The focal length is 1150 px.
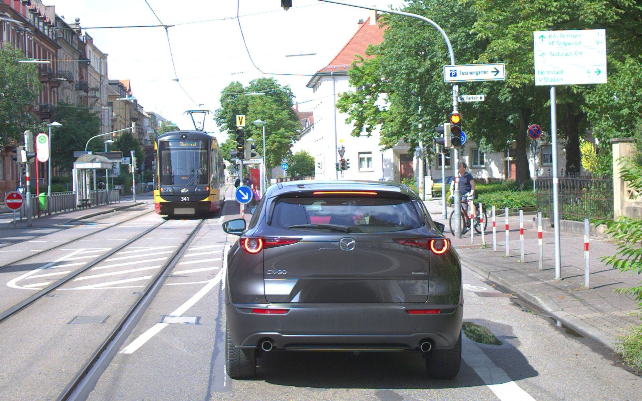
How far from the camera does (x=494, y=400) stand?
8.14 metres

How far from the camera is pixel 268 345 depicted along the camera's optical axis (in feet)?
27.8

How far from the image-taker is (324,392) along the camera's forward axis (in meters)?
8.34

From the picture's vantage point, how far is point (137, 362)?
375 inches

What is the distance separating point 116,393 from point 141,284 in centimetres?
868

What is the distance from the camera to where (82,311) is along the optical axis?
43.5ft

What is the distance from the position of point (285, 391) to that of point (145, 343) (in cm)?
268

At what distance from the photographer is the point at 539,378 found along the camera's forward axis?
925 cm

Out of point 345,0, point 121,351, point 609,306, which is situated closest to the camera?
point 121,351

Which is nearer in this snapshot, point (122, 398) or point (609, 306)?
point (122, 398)

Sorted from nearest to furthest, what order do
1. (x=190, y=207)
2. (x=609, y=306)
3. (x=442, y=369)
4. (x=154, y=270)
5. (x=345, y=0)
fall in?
(x=442, y=369) < (x=609, y=306) < (x=154, y=270) < (x=345, y=0) < (x=190, y=207)

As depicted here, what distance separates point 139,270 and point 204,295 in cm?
422

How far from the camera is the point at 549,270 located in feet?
58.2

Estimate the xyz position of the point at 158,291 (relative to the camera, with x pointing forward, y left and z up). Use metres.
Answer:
(15.74, 2.20, -1.31)

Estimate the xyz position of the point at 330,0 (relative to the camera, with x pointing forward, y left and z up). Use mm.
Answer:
(27901, -294, 4748)

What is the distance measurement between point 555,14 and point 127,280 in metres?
21.3

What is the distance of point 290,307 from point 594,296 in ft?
23.9

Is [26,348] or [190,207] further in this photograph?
[190,207]

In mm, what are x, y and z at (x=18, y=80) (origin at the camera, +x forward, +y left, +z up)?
(70856, 18559, 7114)

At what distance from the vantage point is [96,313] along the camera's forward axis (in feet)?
42.5

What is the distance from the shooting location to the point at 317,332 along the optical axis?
805cm

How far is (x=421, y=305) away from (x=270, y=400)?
1253mm

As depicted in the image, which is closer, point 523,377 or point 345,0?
point 523,377
